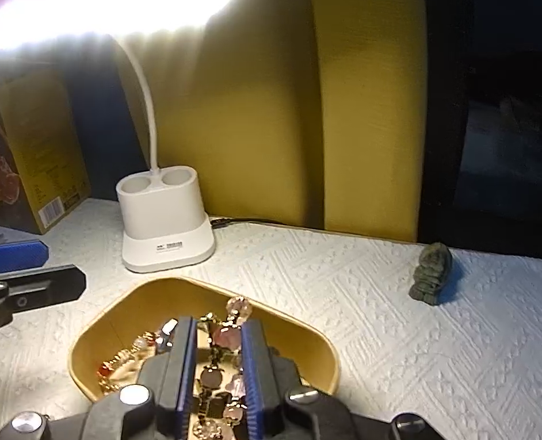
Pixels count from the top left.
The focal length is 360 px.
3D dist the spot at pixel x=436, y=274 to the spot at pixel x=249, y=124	0.238 m
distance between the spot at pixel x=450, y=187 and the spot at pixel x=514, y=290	0.144 m
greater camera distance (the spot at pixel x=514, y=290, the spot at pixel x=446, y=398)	the spot at pixel x=514, y=290
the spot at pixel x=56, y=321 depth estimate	0.284 m
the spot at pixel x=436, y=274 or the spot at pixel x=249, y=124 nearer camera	the spot at pixel x=436, y=274
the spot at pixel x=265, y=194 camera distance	0.412 m
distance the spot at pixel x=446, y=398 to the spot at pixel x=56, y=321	0.350 m
